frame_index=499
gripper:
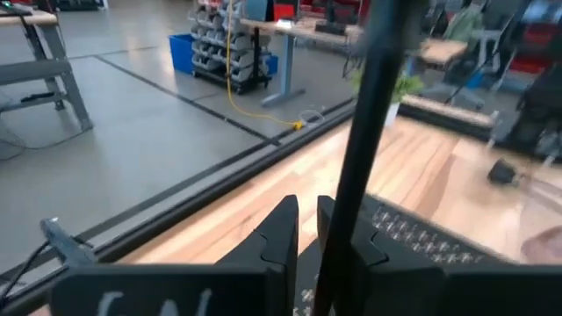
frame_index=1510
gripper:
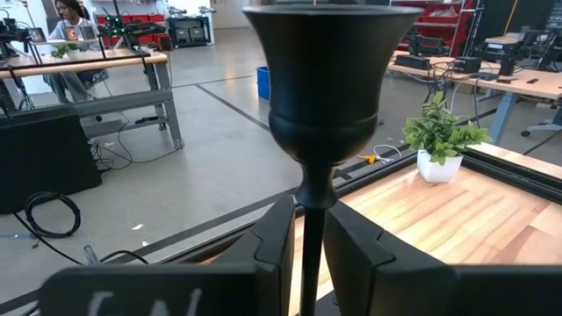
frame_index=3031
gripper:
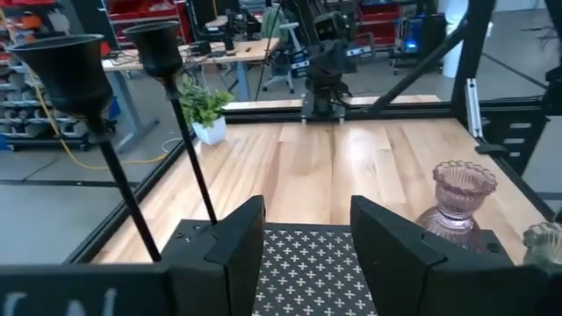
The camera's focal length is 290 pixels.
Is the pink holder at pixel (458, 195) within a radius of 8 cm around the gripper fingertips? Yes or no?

no

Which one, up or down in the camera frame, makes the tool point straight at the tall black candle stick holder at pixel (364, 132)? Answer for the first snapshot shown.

up

